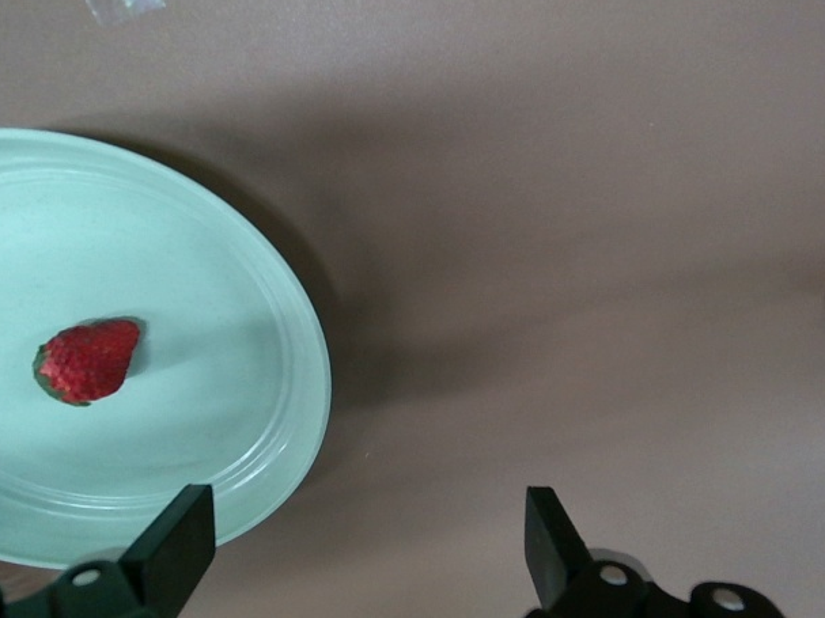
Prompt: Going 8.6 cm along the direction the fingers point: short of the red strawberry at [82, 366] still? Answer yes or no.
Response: No

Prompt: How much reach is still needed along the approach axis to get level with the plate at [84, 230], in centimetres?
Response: 4.4 cm

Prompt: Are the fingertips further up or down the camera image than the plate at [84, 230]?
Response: Down

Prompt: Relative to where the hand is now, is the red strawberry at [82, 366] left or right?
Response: Left

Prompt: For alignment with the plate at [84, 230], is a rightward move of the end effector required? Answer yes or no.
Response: No

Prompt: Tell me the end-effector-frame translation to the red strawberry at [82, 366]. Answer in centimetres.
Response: 11.4 cm to the left, 3.3 cm up and 3.9 cm forward

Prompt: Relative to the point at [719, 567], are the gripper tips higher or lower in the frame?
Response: Higher

